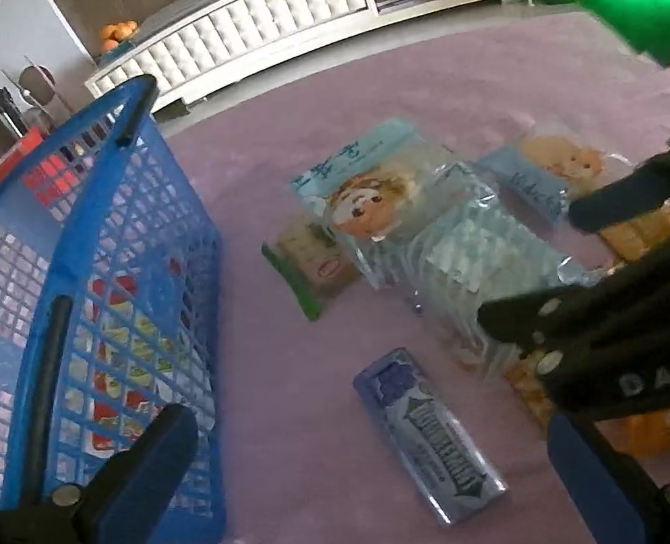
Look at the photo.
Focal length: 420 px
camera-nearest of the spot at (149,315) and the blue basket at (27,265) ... The spot at (149,315)
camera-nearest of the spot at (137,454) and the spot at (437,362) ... The spot at (137,454)
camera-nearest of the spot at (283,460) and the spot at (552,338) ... The spot at (552,338)
